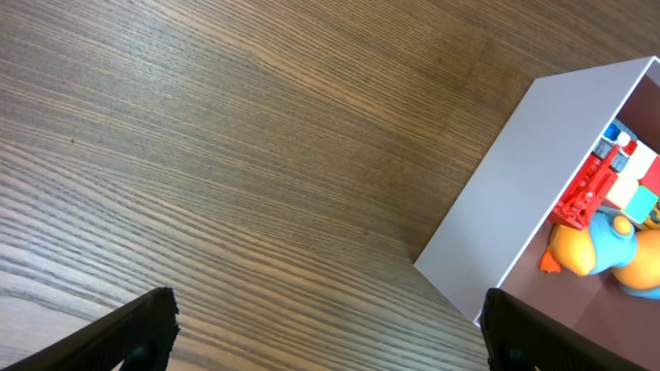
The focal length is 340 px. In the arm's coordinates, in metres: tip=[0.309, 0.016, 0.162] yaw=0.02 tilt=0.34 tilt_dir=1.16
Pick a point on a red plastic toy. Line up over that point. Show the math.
Red plastic toy: pixel (588, 190)
Spot straight below the gripper: (296, 196)
Offset right in the picture ~ 0.193 m
Offset up in the picture ~ 0.014 m
Picture right, in the arm's axes = (cos(yaw), sin(yaw)) = (cos(0.02), sin(0.02)) = (1.000, 0.020)
Picture up, in the arm's axes = (-sin(yaw), cos(yaw)) = (-0.020, 1.000)
Move = offset right * picture right + offset up * picture up = 0.193 * (1.000, 0.020) + 0.014 * (-0.020, 1.000) = (0.193, 0.018) m
New position = tip + move = (0.309, 0.016) + (0.193, 0.018) = (0.502, 0.034) m
Distance to move = sqrt(0.193**2 + 0.018**2) = 0.194 m
Lined up to begin with (within 0.02 m)? 0.194 >= 0.02, so no
